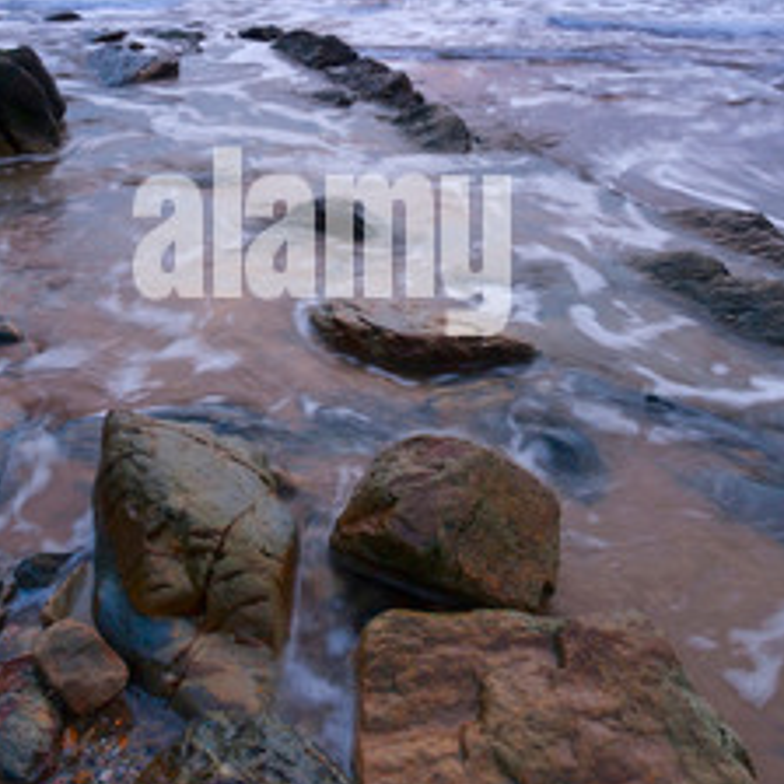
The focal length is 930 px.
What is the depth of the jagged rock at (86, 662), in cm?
221.7
